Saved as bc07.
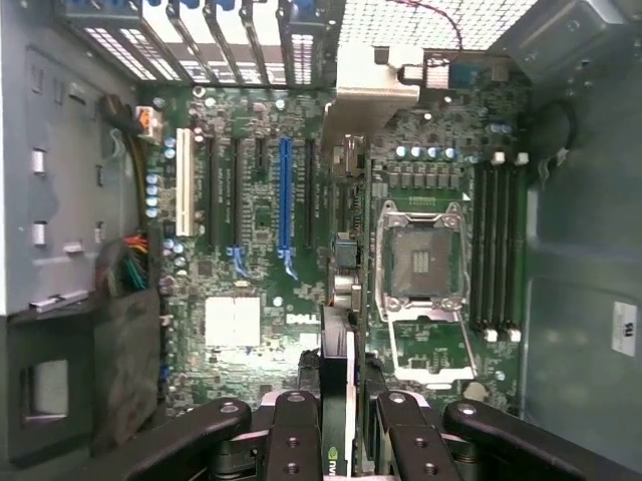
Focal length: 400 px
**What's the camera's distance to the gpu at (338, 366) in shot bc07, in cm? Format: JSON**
{"estimate_cm": 13.0}

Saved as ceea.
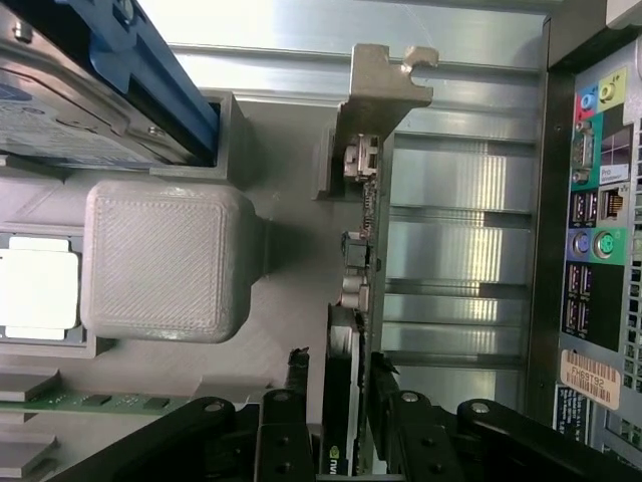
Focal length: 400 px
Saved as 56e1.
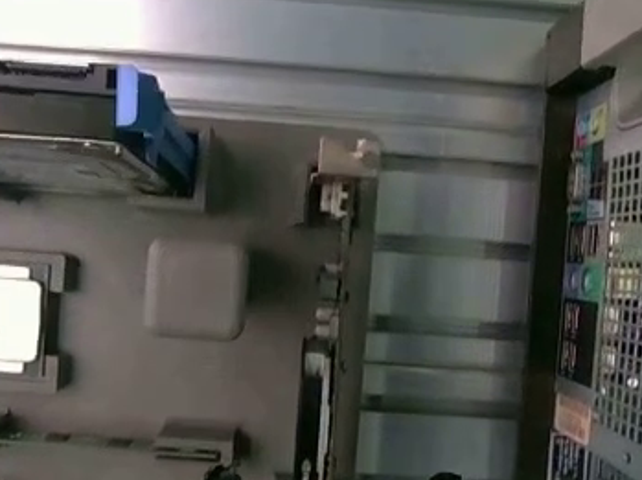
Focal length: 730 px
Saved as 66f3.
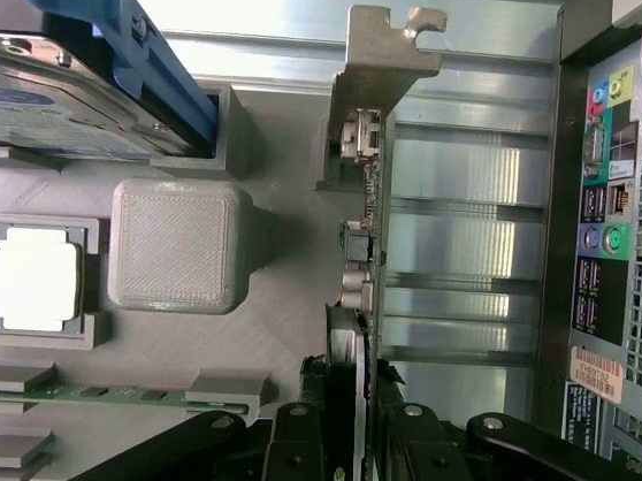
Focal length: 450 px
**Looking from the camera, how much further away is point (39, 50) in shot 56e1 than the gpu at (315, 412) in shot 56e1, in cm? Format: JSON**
{"estimate_cm": 8.0}

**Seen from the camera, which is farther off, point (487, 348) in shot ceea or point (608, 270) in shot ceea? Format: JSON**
{"estimate": "point (487, 348) in shot ceea"}

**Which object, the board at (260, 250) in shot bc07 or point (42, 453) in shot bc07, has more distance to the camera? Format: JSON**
{"estimate": "board at (260, 250) in shot bc07"}

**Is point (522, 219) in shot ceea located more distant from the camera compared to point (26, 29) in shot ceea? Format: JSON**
{"estimate": true}

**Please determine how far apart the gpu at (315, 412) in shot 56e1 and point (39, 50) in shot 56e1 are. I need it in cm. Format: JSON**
{"estimate_cm": 22.6}

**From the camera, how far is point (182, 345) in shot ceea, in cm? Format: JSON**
{"estimate_cm": 20.9}

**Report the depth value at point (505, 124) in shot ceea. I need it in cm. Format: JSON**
{"estimate_cm": 21.9}

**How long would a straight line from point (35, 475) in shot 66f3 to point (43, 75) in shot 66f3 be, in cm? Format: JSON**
{"estimate_cm": 21.2}

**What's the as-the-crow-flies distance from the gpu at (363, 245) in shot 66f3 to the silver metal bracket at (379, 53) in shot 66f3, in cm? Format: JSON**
{"estimate_cm": 6.2}

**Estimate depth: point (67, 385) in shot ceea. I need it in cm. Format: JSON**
{"estimate_cm": 20.7}

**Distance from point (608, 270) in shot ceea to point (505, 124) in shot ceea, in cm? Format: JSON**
{"estimate_cm": 9.4}

